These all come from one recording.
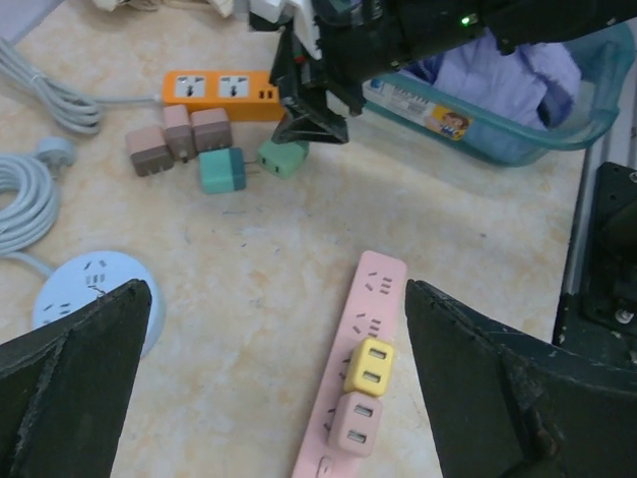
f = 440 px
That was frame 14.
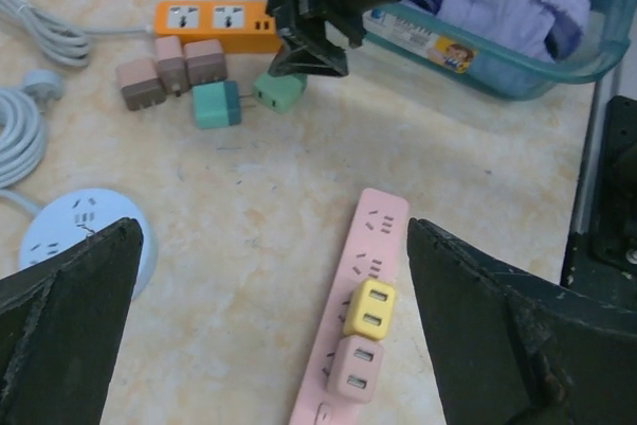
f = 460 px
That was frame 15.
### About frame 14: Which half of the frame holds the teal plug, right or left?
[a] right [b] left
[b]

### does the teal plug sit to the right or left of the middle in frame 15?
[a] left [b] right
[a]

